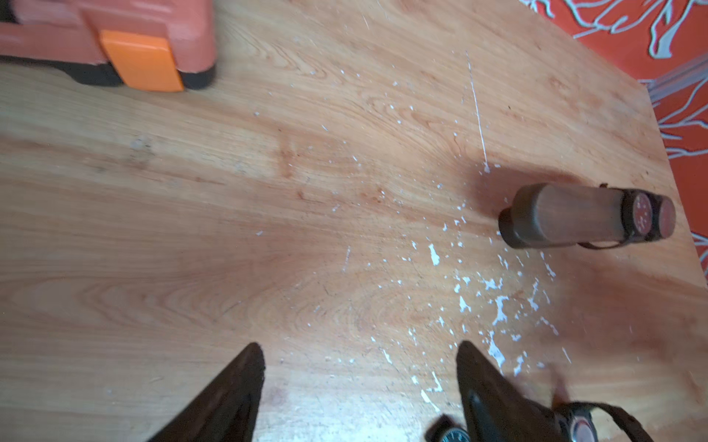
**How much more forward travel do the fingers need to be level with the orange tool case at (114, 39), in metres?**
0.096

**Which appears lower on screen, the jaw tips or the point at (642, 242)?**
the jaw tips

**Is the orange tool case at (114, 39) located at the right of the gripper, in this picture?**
no

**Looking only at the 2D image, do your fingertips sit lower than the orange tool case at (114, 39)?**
yes

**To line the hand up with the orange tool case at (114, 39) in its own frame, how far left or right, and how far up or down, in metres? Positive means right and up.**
-0.131, 0.106

